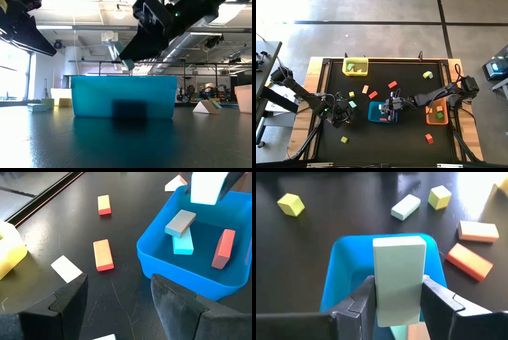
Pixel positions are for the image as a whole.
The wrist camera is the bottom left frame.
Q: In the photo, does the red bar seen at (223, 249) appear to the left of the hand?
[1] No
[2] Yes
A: [1]
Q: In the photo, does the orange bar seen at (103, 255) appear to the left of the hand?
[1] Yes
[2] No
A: [1]
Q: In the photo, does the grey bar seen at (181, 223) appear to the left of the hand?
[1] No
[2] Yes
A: [1]
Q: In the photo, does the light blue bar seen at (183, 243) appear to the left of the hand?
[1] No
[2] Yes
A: [1]
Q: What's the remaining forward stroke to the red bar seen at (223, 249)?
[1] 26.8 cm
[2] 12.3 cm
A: [2]
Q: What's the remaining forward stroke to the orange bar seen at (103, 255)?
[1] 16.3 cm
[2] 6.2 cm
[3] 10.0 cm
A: [1]
